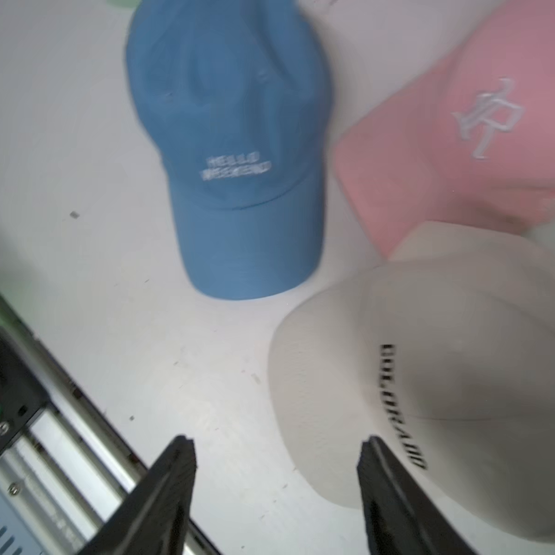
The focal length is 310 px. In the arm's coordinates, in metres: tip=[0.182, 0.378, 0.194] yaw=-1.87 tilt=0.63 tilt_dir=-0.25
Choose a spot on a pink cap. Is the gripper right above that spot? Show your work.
Pink cap: pixel (521, 135)
Spot straight below the gripper: (281, 373)
Offset right in the picture: about 0.173 m
Offset up in the picture: about 0.165 m
Picture right, in the arm's axes = (cos(yaw), sin(yaw)) = (cos(-1.87), sin(-1.87)) = (-0.295, -0.956)
Picture up, in the arm's axes = (-sin(yaw), cos(yaw)) = (0.956, -0.295)
Move = offset right * picture right + offset up * picture up = 0.173 * (-0.295, -0.956) + 0.165 * (0.956, -0.295) = (0.107, -0.214) m
Target = tip + move = (0.182, 0.378) + (0.107, -0.214) = (0.289, 0.164) m
Distance to move = sqrt(0.107^2 + (-0.214)^2) = 0.239 m
Lined up (within 0.02 m)? 0.239 >= 0.02, so no
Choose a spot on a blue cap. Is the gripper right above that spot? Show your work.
Blue cap: pixel (233, 144)
Spot straight below the gripper: (281, 373)
Offset right in the picture: about -0.034 m
Offset up in the picture: about 0.159 m
Picture right, in the arm's axes = (cos(yaw), sin(yaw)) = (cos(-1.87), sin(-1.87)) = (-0.295, -0.956)
Picture up, in the arm's axes = (-sin(yaw), cos(yaw)) = (0.956, -0.295)
Move = offset right * picture right + offset up * picture up = -0.034 * (-0.295, -0.956) + 0.159 * (0.956, -0.295) = (0.162, -0.014) m
Target = tip + move = (0.182, 0.378) + (0.162, -0.014) = (0.344, 0.364) m
Distance to move = sqrt(0.162^2 + (-0.014)^2) = 0.163 m
Lined up (within 0.02 m)? 0.163 >= 0.02, so no
